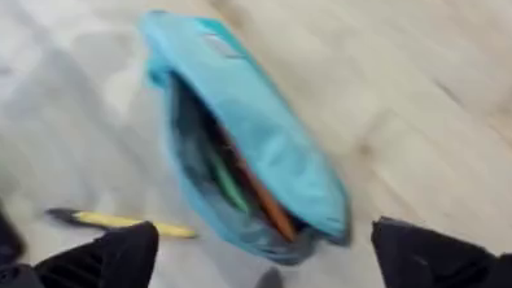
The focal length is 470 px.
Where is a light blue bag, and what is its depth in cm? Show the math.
Location: (211, 81)
Edge pixels: (142, 21), (310, 253)
Size in the image = √((310 - 142)² + (253 - 21)²) = 286 px
Actual size ≈ 22.9 cm
Distance from the camera = focal length × actual size / size in the image = 470 × 22.9 / 286 = 37.6 cm
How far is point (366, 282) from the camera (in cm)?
38.7
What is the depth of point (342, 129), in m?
0.412
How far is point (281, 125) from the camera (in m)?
0.344
